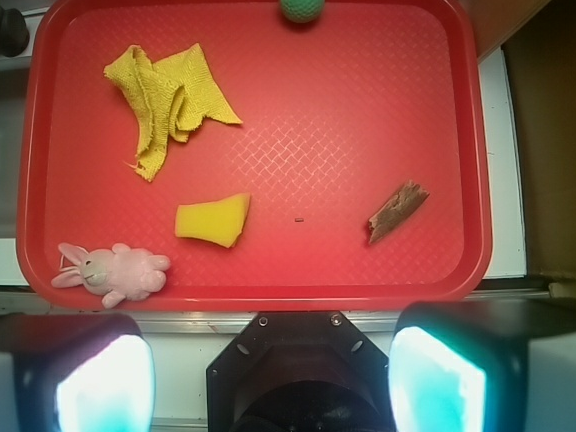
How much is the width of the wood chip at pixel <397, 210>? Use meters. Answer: Probably around 0.023m.
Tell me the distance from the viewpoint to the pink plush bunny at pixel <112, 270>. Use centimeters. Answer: The camera is 25.7cm from the pink plush bunny at pixel <112, 270>.
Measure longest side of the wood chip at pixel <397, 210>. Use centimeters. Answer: Looks like 6.1cm.
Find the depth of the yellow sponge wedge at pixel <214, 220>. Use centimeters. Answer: That's 27.2cm.
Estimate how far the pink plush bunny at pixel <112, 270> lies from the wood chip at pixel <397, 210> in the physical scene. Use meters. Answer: Somewhere around 0.236m.
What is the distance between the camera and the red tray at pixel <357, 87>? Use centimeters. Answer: It's roughly 29.2cm from the lens.
